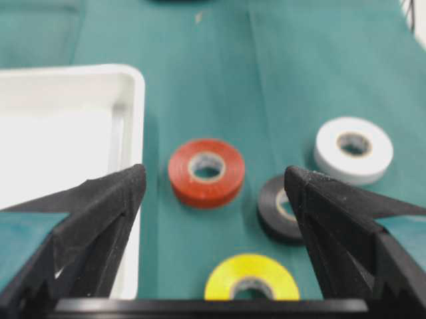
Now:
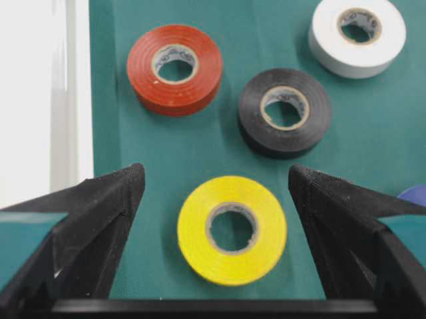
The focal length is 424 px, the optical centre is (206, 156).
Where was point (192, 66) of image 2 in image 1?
[219, 170]
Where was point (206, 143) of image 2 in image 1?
[230, 230]
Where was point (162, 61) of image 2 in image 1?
[196, 165]
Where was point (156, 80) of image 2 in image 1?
[191, 178]
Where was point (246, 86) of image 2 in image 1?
[264, 185]
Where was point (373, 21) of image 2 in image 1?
[365, 141]
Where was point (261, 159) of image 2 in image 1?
[276, 245]
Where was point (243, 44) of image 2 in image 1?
[261, 156]
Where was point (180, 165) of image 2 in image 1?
[207, 248]
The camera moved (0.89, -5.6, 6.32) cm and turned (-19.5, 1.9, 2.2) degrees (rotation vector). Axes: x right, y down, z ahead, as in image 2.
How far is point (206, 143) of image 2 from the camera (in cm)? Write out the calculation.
Match in image 1: (230, 230)
Lens distortion: small
Corrected for the turn = (230, 230) rotated by (19.5, -1.9, -2.2) degrees = (216, 84)
Shift in y = 84 - 143 = -59 px
Pixels from centre = 84 - 156 = -72 px
Depth = (focal length * move down - pixels from centre * move ahead) / shift = (424 * (-5.6) - (-72) * 6.32) / (-59) = (-2374.4 - (-455.04)) / (-59) = -1919.36 / (-59) = 32.5 cm
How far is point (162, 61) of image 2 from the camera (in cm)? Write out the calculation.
Match in image 1: (196, 165)
Lens distortion: small
Corrected for the turn = (196, 165) rotated by (19.5, -1.9, -2.2) degrees = (178, 17)
Shift in y = 17 - 61 = -44 px
Pixels from centre = 17 - 156 = -139 px
Depth = (focal length * move down - pixels from centre * move ahead) / shift = (424 * (-5.6) - (-139) * 6.32) / (-44) = (-2374.4 - (-878.48)) / (-44) = -1495.92 / (-44) = 34.0 cm
